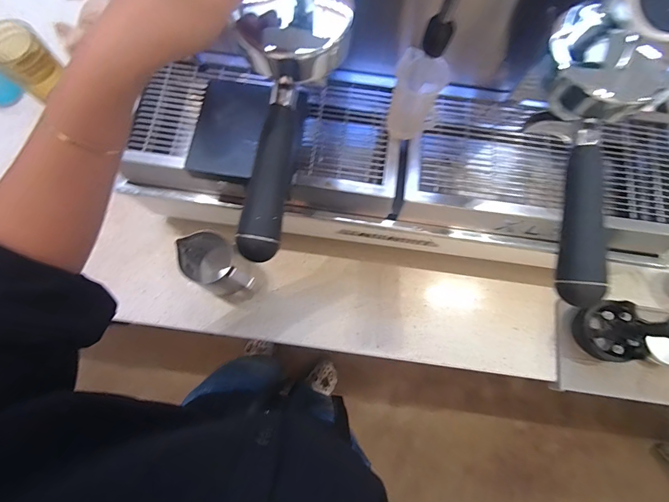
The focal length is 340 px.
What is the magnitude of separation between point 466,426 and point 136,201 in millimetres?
1199

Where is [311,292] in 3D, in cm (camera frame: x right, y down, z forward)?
(-3.6, 6.6, 53.4)

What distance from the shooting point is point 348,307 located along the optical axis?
0.531 meters

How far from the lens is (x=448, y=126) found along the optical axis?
0.429 m

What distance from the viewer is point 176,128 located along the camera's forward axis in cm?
41.8

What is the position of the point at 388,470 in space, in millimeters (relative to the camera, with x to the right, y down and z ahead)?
(177, 721, 1113)

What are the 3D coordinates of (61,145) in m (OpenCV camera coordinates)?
(-0.175, -0.068, 0.217)

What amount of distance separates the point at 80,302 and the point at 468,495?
1318 mm

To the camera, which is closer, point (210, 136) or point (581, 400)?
point (210, 136)

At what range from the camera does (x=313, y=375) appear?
1176mm

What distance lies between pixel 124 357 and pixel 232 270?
1.102 metres

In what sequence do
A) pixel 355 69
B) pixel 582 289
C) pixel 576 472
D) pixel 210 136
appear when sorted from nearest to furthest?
pixel 582 289, pixel 210 136, pixel 355 69, pixel 576 472

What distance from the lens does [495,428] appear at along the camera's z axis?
1.159 meters

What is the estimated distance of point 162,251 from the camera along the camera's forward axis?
1.764 feet

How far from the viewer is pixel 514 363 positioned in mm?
509

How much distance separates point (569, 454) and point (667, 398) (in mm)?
851

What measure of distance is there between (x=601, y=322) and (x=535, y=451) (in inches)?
36.56

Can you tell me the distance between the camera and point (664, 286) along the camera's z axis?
534mm

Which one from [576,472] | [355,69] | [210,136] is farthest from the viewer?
[576,472]

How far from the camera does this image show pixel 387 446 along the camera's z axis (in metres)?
1.131

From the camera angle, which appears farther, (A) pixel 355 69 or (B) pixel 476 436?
(B) pixel 476 436

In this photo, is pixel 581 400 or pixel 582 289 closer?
pixel 582 289

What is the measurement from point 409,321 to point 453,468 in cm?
90.8
